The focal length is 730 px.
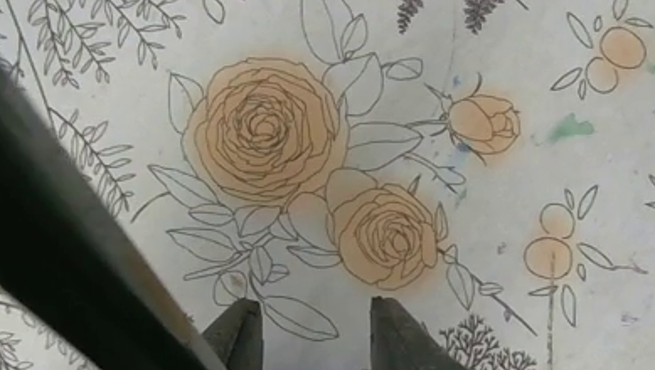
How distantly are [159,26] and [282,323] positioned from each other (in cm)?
8.4

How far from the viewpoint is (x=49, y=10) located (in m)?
0.191

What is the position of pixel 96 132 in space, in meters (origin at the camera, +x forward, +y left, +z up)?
(0.187, 0.059, 0.013)

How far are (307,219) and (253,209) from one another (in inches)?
0.55

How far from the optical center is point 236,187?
0.187 metres

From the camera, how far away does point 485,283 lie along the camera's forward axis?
0.187m

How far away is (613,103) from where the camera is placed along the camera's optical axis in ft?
0.645

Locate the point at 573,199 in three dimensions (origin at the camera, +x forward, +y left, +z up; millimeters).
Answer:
(192, -64, -4)

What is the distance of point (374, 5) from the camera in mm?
196

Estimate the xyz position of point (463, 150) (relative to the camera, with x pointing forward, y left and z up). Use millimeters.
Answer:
(192, -35, 9)

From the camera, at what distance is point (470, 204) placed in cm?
19.0

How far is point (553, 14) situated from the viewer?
0.654ft

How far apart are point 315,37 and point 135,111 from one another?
51 millimetres

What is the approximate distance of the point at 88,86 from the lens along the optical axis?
7.41 inches

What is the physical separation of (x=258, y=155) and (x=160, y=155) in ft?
0.082

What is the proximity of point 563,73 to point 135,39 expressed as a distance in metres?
0.113

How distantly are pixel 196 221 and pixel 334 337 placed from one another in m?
0.046

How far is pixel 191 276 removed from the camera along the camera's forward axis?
18.2 centimetres
